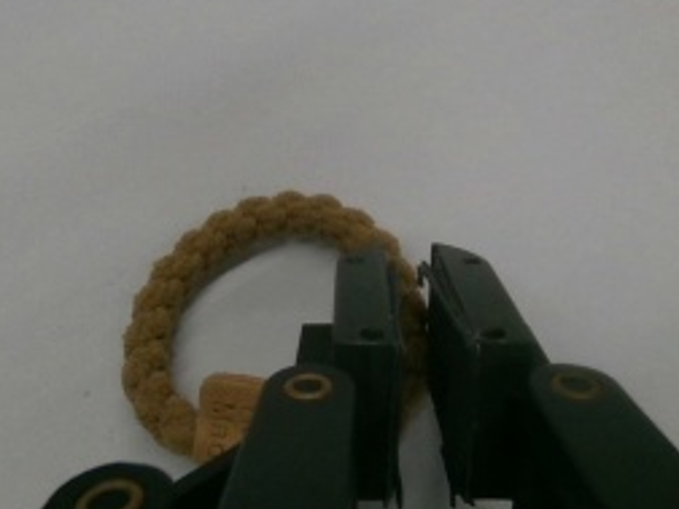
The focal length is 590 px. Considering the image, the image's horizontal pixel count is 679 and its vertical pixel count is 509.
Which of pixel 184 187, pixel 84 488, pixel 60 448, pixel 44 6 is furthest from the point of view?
pixel 44 6

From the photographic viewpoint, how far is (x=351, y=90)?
14.1cm

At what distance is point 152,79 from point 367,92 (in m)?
0.053

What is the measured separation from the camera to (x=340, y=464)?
57mm

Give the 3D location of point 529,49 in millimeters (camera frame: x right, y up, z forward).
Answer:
(47, 51, 146)

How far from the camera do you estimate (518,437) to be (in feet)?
0.243

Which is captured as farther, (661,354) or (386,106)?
(386,106)

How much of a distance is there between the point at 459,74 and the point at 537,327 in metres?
0.065

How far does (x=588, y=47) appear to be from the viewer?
0.478 ft

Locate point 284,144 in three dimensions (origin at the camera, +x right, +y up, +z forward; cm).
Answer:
(-1.3, 2.5, 13.5)

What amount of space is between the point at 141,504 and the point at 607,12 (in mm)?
156

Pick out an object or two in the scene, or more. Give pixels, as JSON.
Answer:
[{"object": "braided mustard-brown hair tie", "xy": [184, 292]}]

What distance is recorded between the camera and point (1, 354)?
0.115 m

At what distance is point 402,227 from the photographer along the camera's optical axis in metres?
0.126

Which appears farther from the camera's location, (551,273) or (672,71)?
(672,71)

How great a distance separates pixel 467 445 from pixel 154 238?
8.0 centimetres

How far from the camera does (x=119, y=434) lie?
10.8 cm

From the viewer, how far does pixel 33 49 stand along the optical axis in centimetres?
14.8
